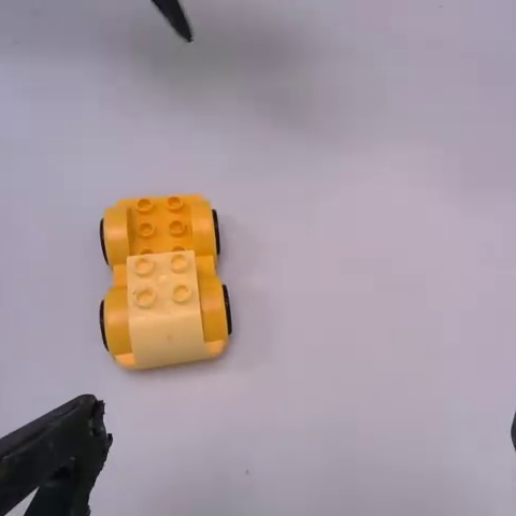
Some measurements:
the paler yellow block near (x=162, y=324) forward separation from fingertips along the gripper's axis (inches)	3.5
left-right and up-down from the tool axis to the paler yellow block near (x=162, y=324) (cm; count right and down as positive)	-6.6, 3.4
